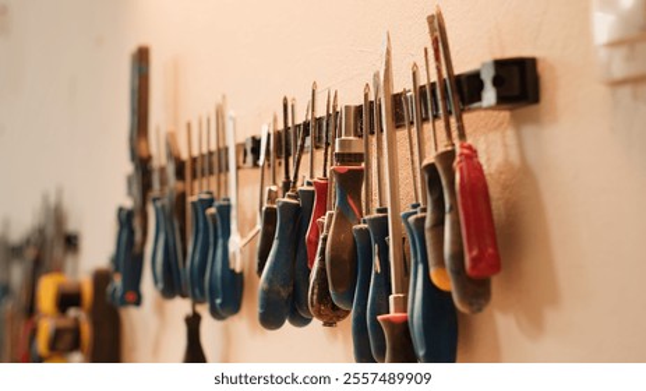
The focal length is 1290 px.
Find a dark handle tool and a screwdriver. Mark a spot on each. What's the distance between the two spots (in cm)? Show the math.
Dark handle tool: at (454, 247), depth: about 85.7 cm
Screwdriver: at (395, 233), depth: about 94.0 cm
Offset across the image: about 3.5 cm
Depth offset = 94.0 - 85.7 = 8.3 cm
Total distance = sqrt(offset across the image^2 + depth offset^2) = sqrt(3.5^2 + 8.3^2) = 9.0 cm
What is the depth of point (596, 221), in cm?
83.2
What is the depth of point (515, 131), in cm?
89.1
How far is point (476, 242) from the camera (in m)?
0.846
